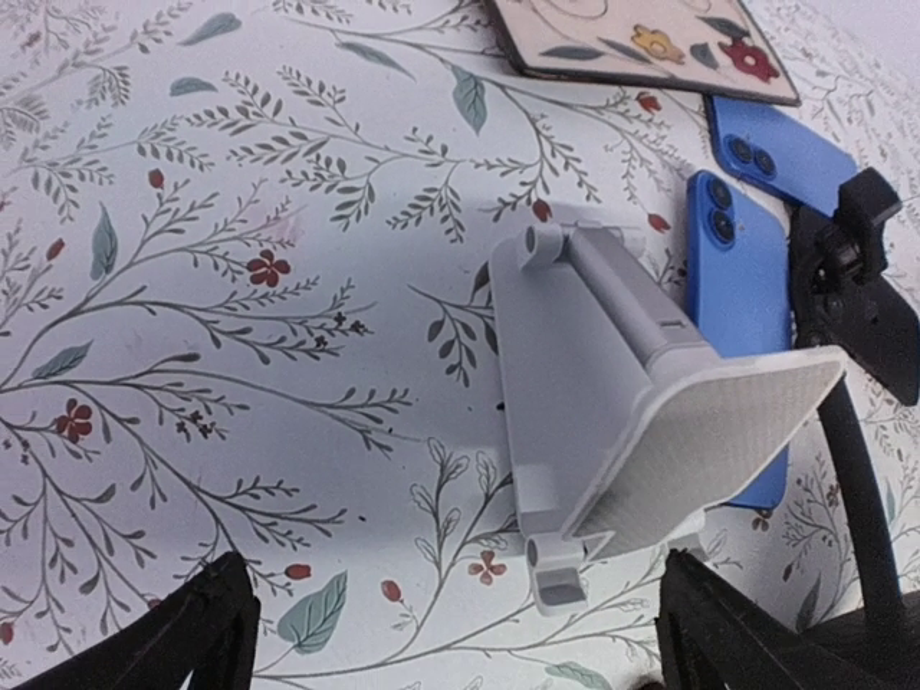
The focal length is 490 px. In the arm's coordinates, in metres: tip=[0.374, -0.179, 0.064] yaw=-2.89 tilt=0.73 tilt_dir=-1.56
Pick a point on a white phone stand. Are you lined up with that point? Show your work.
White phone stand: pixel (633, 417)
Going straight down, the gripper lands at: (418, 543)
Offset right in the picture ≈ 0.029 m
Offset up in the picture ≈ 0.034 m
Picture right, in the arm's axes = (cos(yaw), sin(yaw)) = (cos(-2.89), sin(-2.89)) = (-0.969, -0.249)
Picture up, in the arm's axes = (-sin(yaw), cos(yaw)) = (0.249, -0.969)
Move = offset right × picture right + offset up × picture up = 0.029 × (-0.969, -0.249) + 0.034 × (0.249, -0.969) = (-0.020, -0.040) m
New position = tip + move = (0.374, -0.179) + (-0.020, -0.040) = (0.354, -0.219) m
Distance to move = √((-0.020)² + (-0.040)²) = 0.045 m
Lined up (within 0.02 m)? 0.045 ≥ 0.02, so no
